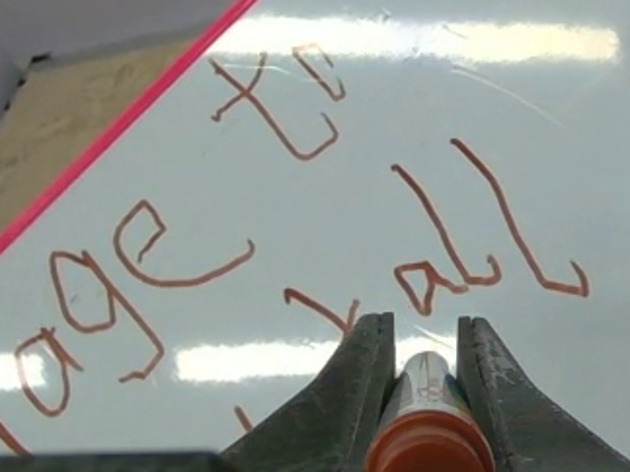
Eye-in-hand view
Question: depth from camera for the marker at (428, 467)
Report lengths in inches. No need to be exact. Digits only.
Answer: 3

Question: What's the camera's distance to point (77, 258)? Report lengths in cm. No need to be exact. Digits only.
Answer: 33

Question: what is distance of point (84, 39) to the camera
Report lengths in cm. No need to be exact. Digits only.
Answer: 85

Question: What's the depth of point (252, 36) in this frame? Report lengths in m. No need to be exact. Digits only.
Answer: 0.32

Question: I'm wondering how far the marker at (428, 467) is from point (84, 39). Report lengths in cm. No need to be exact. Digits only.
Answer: 82

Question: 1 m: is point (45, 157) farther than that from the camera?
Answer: No.

